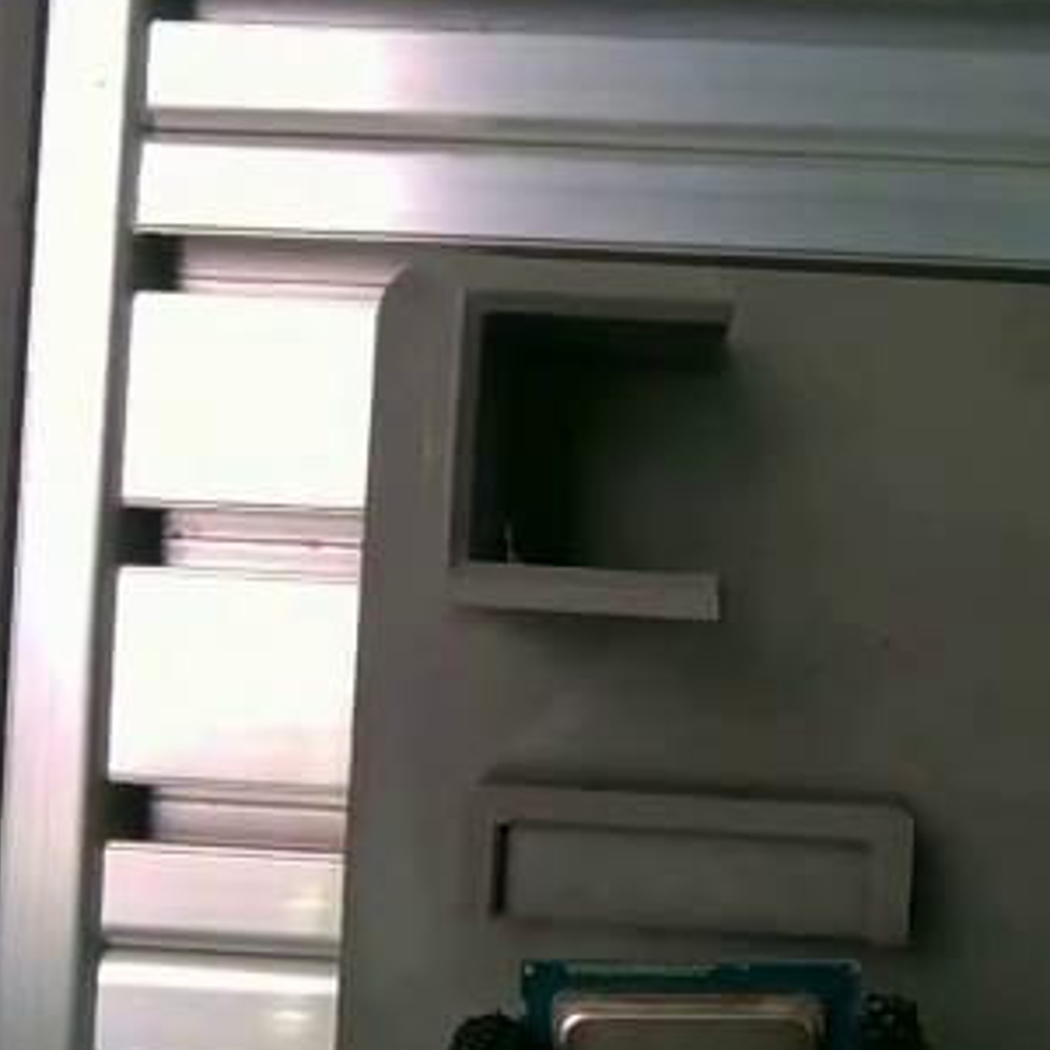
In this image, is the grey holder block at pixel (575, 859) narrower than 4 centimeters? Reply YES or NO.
YES
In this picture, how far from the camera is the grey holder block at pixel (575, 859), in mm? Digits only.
180
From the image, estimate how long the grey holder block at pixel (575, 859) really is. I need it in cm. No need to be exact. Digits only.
6
